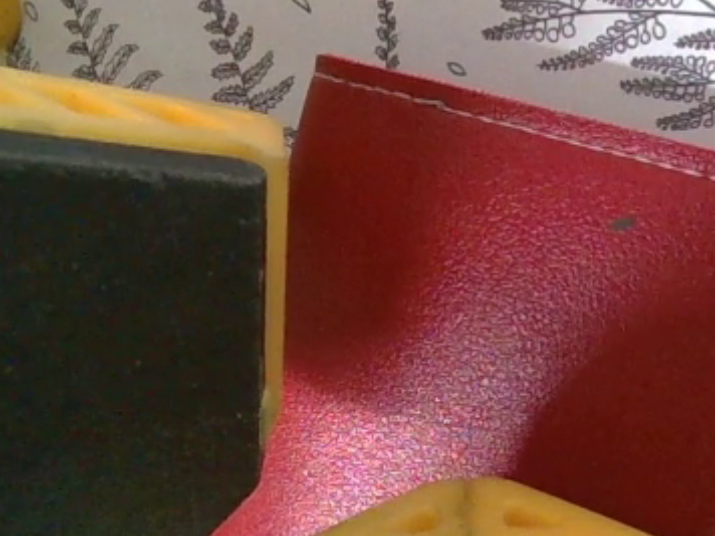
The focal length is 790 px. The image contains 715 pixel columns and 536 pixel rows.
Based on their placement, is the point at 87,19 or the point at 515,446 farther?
the point at 87,19

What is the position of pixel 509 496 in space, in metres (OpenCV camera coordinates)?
(0.016, 0.024, 0.084)

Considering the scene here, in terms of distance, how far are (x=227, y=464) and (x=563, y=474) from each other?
0.132 feet

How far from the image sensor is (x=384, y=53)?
12.2 cm

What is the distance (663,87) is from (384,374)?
54 mm

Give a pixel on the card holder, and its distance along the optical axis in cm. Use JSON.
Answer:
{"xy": [553, 280], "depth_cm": 9.3}

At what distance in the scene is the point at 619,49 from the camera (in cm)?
10.3

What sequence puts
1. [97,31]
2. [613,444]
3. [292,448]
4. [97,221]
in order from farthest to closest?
1. [97,31]
2. [292,448]
3. [613,444]
4. [97,221]

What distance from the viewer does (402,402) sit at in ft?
0.345

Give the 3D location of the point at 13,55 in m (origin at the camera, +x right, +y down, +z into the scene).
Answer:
(-0.071, -0.044, 0.169)

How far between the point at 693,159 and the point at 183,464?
0.207ft

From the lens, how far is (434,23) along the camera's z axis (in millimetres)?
117

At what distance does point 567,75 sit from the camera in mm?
107

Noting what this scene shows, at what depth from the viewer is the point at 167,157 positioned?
6.3 centimetres

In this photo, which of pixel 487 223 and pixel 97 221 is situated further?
pixel 487 223

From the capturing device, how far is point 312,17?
5.08 inches

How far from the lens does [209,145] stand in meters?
0.073

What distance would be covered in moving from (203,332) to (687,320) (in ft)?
0.174
